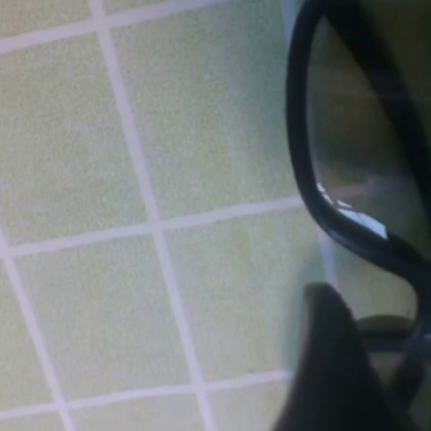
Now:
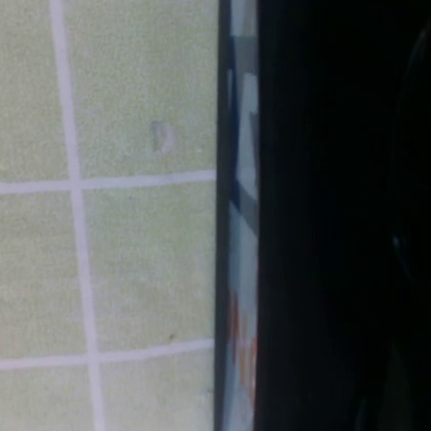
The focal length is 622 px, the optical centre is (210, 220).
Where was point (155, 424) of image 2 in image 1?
out of view
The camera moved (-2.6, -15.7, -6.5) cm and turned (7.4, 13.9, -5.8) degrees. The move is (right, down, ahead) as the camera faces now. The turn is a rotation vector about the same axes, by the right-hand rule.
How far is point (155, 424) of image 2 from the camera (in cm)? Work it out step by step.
In image 1: out of view, so can't triangulate
Depth ~ 17.3 cm
